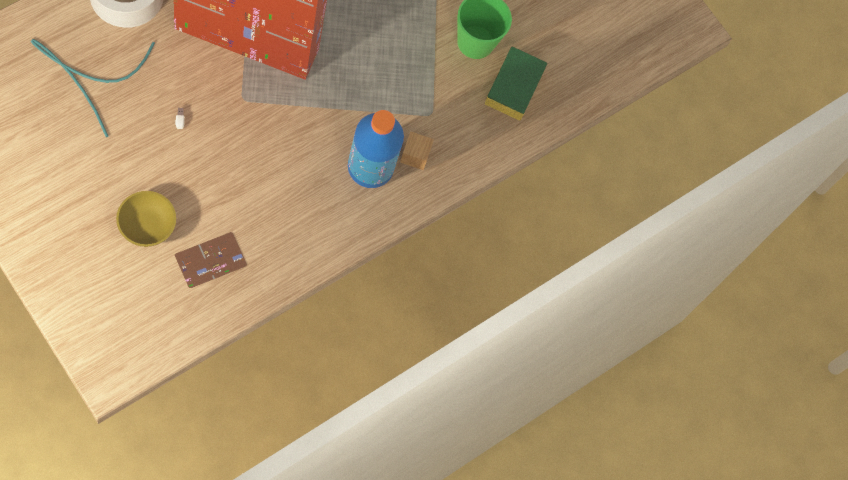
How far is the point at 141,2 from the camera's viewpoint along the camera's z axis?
224.0cm

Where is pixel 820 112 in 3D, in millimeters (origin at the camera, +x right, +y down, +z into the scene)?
(467, -150, 1871)

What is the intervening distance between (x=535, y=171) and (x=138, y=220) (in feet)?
3.887

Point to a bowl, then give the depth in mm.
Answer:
(146, 218), 2182 mm

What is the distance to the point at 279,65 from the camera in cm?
227.2

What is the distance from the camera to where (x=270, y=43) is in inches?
87.36

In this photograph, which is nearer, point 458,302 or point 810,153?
point 810,153

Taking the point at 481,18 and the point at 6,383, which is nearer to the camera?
the point at 481,18

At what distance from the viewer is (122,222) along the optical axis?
2.165m

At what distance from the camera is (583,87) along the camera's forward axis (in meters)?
2.344

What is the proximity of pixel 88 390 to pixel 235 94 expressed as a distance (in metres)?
0.473

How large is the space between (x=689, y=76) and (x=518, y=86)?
1.098m

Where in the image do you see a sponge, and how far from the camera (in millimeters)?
(515, 83), 2296 millimeters

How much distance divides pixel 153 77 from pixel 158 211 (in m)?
0.205

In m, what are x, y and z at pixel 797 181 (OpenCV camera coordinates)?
(0.516, -0.081, 2.198)

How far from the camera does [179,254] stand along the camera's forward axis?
2.175 m

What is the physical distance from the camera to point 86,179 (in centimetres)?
219.3

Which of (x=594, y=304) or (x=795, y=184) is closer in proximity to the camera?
(x=594, y=304)

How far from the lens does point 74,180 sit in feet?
7.186
